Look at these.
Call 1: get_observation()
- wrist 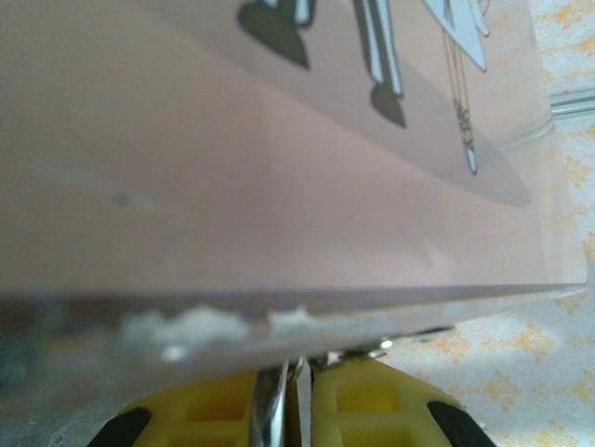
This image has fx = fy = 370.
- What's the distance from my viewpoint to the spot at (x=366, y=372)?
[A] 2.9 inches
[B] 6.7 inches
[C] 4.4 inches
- A
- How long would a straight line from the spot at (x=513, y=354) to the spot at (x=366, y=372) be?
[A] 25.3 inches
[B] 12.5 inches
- A
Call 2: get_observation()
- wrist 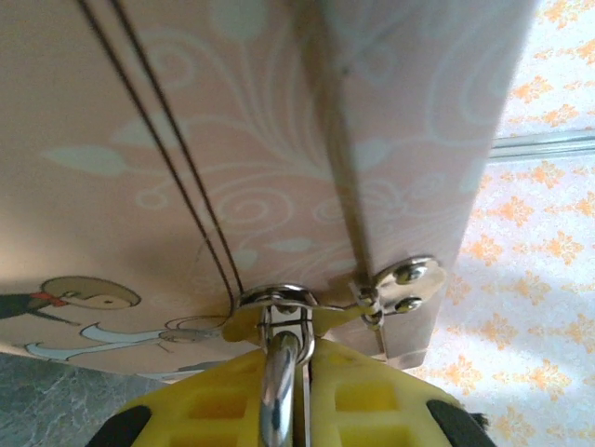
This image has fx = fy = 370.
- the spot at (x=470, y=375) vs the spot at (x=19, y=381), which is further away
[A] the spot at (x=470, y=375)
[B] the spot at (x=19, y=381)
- A
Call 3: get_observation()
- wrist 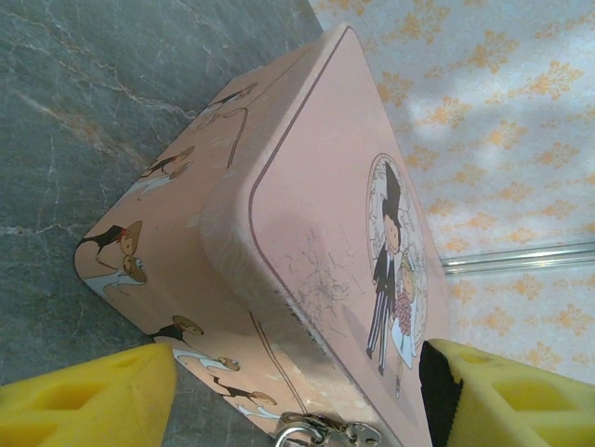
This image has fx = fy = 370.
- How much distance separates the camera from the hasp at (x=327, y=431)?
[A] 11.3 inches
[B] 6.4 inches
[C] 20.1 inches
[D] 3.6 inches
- B
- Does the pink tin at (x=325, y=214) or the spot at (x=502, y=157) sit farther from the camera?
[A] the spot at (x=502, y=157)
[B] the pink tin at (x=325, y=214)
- A
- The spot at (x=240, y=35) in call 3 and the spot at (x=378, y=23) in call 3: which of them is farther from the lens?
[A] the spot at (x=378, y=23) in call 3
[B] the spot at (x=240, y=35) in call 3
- A
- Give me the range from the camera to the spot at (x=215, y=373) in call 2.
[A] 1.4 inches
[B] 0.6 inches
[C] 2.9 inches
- C
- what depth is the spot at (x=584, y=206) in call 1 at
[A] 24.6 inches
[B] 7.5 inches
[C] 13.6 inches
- A
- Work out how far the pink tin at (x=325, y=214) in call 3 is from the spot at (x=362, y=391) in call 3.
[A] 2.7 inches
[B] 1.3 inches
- A
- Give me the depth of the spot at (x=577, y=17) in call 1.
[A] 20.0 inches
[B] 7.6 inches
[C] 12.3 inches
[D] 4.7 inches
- A
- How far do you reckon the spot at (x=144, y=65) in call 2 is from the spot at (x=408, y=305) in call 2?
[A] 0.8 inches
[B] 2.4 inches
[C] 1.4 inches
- B
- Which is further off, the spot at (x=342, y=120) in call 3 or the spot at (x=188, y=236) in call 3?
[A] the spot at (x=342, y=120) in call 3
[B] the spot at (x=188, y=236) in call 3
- A
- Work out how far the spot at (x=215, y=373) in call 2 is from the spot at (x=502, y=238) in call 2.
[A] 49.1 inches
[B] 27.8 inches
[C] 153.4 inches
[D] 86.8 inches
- B
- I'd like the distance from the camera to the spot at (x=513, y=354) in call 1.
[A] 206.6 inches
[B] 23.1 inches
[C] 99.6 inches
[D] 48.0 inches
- B
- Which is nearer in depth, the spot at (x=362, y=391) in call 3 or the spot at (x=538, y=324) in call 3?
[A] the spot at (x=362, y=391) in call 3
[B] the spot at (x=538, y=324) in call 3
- A
